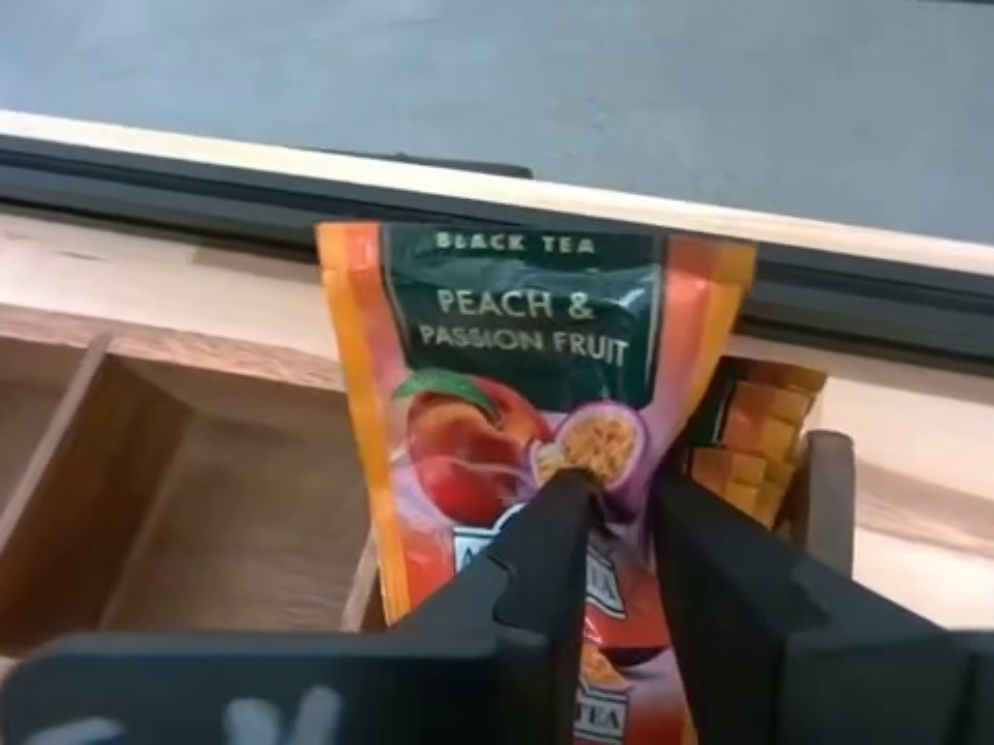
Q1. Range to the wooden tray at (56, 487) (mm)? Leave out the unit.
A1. 145

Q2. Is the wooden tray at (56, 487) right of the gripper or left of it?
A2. left

